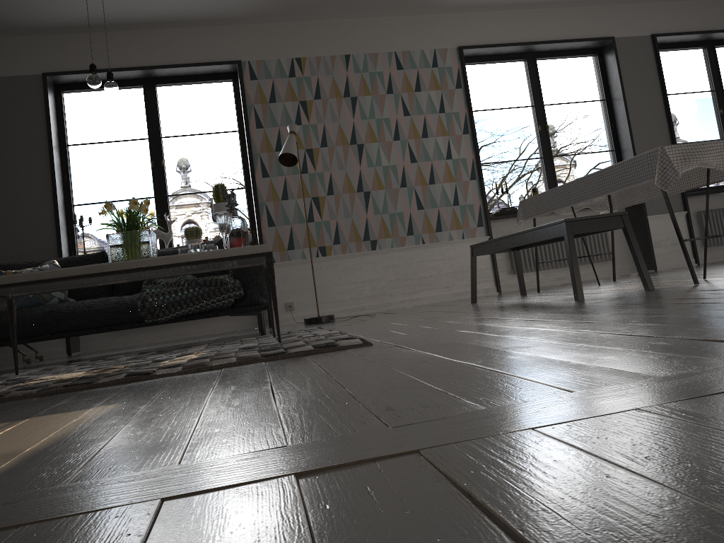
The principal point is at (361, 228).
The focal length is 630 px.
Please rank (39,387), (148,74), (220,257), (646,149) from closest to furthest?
(39,387), (220,257), (148,74), (646,149)

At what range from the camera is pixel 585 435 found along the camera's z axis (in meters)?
0.77

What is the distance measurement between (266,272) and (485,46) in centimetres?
410

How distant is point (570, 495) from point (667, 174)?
327 cm

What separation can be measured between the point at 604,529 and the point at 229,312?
3.91 metres

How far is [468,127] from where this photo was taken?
21.4 feet

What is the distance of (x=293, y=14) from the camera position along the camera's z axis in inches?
243

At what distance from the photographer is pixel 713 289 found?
9.46 ft

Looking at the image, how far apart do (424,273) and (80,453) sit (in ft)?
17.3

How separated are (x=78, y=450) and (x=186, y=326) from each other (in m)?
5.13

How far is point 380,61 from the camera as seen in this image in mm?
6450

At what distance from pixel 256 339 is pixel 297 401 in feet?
8.47

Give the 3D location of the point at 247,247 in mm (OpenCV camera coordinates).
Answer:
(-565, 90, 3074)

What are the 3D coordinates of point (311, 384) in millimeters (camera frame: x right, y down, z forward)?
(-125, 387, 1549)

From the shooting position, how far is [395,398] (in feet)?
3.93

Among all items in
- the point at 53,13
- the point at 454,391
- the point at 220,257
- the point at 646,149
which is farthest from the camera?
the point at 646,149

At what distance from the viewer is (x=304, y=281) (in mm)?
6032

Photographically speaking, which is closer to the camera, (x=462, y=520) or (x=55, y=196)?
(x=462, y=520)

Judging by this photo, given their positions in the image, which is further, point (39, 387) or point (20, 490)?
point (39, 387)

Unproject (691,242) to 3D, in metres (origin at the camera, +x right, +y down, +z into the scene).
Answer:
(3.59, 0.15, 6.80)

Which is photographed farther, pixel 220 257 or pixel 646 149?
pixel 646 149

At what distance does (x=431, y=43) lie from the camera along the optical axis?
658cm

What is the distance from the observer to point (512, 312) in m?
3.18
